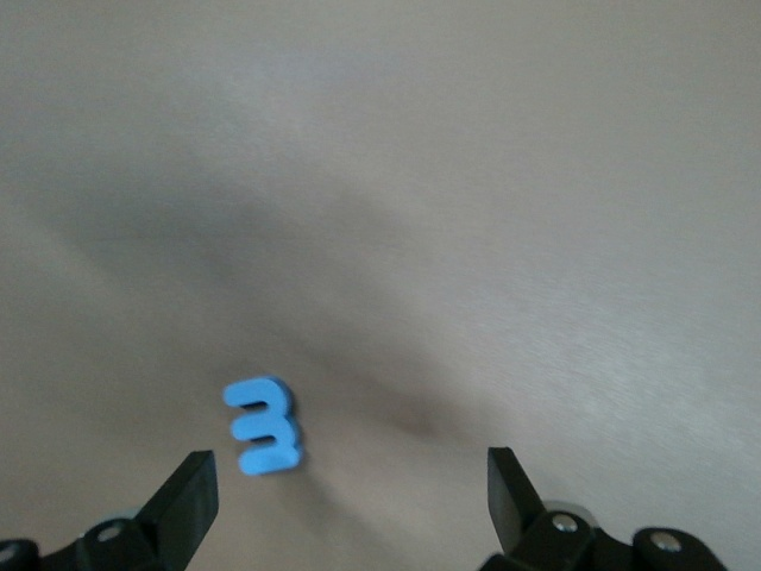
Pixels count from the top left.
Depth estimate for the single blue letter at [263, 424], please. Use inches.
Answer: 7.0 inches
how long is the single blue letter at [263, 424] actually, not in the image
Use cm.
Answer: 3.6 centimetres
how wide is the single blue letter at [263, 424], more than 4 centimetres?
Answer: No
